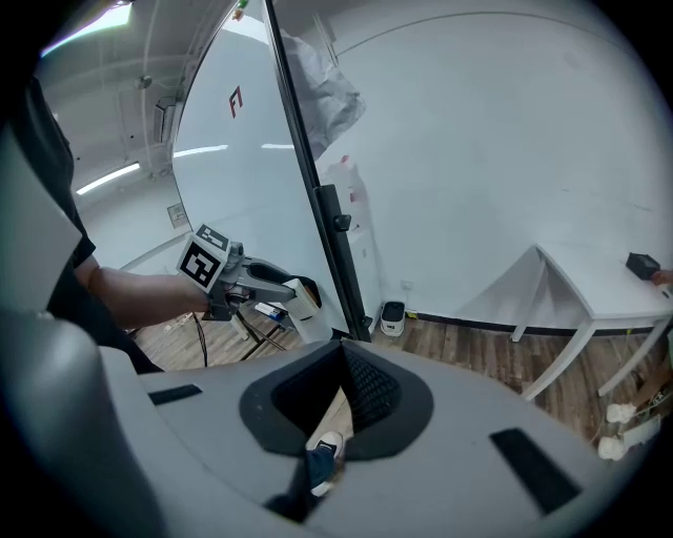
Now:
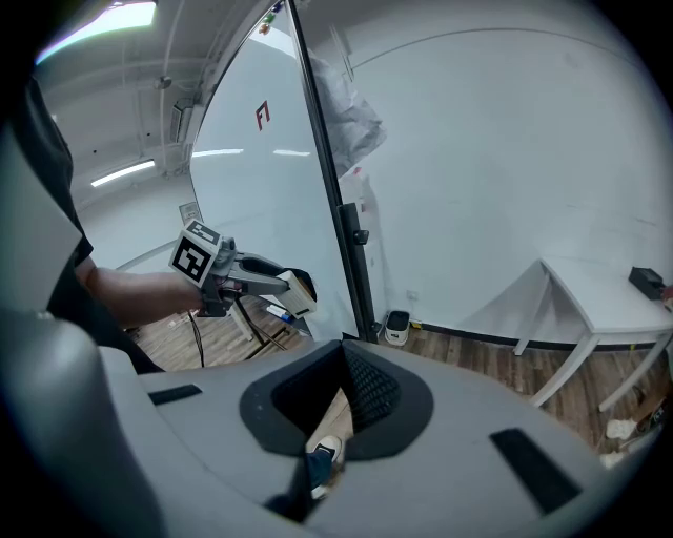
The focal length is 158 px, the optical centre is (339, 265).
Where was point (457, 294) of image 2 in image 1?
[452, 282]
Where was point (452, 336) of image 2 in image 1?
[449, 325]
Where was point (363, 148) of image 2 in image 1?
[341, 124]
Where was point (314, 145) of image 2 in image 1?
[288, 126]
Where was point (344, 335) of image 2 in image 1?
[334, 331]
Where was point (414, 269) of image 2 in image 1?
[408, 258]
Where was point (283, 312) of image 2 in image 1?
[272, 310]
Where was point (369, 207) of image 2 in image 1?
[359, 197]
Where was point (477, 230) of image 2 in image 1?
[471, 216]
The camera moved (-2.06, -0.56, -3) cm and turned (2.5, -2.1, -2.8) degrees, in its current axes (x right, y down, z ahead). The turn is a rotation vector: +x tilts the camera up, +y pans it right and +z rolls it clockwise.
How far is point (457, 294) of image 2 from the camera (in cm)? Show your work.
In image 1: (452, 282)
Lens distortion: too large to triangulate
Estimated depth ≈ 101.2 cm
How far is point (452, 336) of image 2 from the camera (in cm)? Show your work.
In image 1: (449, 325)
Lens distortion: too large to triangulate
Estimated depth ≈ 113.6 cm
